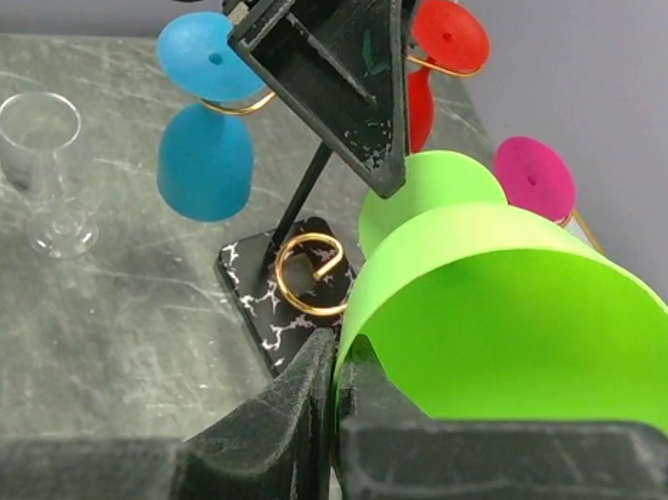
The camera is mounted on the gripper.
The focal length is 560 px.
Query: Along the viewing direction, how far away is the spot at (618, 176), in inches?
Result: 26.0 in
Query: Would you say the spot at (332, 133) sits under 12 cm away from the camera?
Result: no
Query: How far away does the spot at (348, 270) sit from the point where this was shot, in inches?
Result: 26.0 in
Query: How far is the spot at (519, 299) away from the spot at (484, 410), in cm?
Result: 4.0 cm
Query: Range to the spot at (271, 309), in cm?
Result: 60.9 cm
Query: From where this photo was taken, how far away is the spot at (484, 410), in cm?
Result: 17.8 cm
